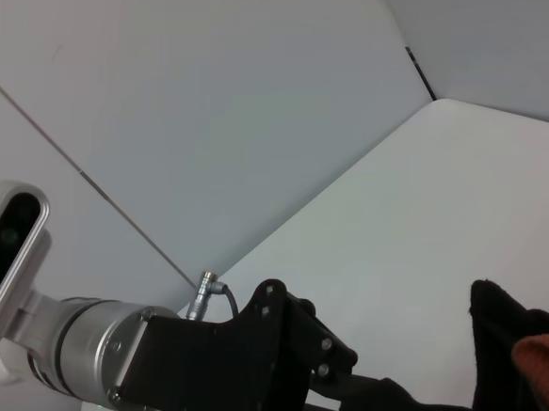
Q: The spot at pixel x=99, y=60: more than 100 centimetres from the lens or not?
A: no
Q: Compare the depth of the spot at pixel x=229, y=331 and the spot at pixel x=405, y=372; which is closer to the camera?
A: the spot at pixel x=229, y=331
Q: Can you measure the spot at pixel x=158, y=223 to the spot at pixel x=229, y=331? No need to be exact.
A: roughly 50 centimetres
